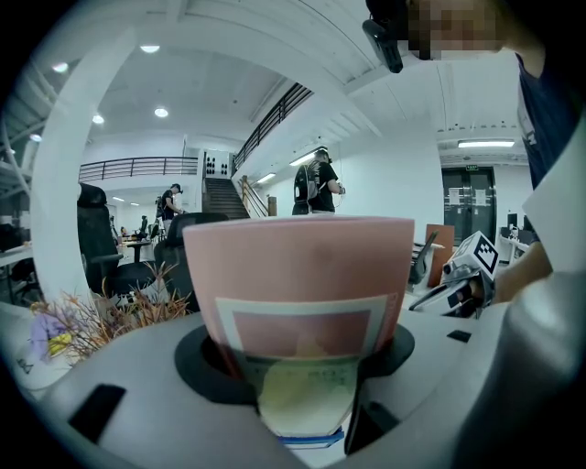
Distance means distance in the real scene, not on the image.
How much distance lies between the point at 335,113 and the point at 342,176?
1380mm

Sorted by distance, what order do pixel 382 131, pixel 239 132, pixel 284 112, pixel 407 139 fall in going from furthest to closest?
1. pixel 239 132
2. pixel 284 112
3. pixel 382 131
4. pixel 407 139

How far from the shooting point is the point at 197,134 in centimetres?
467.3

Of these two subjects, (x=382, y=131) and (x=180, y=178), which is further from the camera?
(x=180, y=178)

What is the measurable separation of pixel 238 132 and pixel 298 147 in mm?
4567

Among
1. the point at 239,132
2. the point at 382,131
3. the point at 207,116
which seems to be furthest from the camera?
the point at 239,132

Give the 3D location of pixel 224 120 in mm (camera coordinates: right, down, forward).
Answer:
(-2988, -4850, 4618)

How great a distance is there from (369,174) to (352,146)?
2.482 ft

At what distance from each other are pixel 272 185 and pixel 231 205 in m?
1.716

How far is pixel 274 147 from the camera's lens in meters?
2.996

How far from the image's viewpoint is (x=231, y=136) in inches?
212.20

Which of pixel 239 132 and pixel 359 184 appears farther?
pixel 239 132

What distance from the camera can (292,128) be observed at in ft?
7.593

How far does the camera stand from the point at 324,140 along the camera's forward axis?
2.748 meters

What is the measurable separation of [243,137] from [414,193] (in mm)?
7082

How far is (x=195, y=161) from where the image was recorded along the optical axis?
4.927 m

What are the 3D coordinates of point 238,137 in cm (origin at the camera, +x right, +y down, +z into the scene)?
(-264.1, -451.9, 556.9)

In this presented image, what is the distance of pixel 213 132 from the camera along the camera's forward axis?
16.166 feet

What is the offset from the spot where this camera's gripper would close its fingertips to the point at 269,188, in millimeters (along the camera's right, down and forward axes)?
(-945, -1763, 5036)

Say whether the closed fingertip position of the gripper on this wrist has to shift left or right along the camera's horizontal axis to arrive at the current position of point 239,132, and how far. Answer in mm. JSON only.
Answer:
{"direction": "left", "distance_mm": 2615}

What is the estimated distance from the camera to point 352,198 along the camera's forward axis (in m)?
2.719

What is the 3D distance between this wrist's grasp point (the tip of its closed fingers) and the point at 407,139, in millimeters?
3015

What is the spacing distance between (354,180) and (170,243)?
9.939 feet

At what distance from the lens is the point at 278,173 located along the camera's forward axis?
4637 mm

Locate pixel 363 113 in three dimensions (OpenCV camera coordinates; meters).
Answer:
(1.053, -1.821, 1.577)

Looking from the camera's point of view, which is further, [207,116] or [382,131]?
[207,116]
